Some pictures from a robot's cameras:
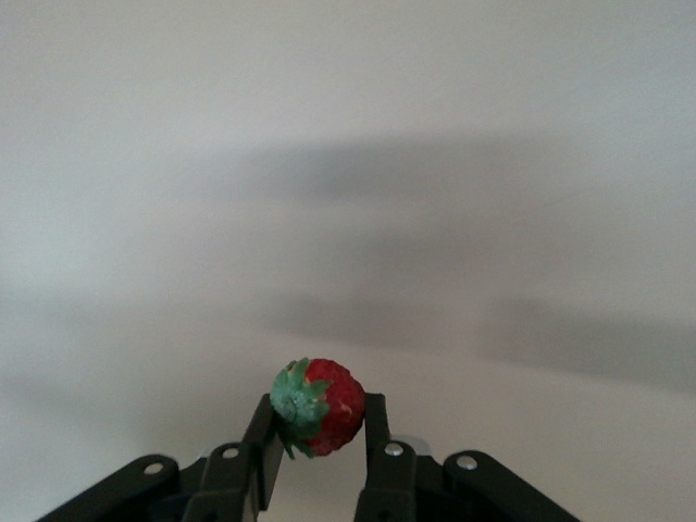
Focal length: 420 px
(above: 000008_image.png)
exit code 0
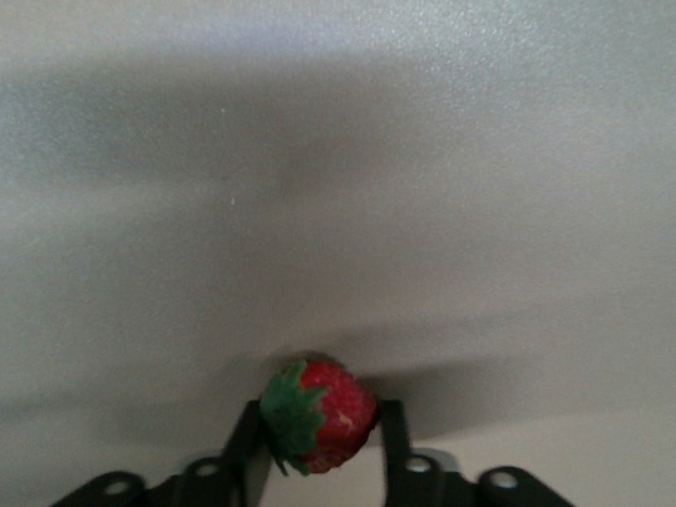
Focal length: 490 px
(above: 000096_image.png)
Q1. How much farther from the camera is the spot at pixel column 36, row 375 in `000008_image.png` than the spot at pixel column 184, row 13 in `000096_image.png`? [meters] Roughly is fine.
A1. 0.33 metres

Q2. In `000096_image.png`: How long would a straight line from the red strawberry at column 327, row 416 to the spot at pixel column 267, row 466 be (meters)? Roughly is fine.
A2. 0.03 metres

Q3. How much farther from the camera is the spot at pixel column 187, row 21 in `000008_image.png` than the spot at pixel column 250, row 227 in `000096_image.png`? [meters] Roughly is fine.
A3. 0.12 metres

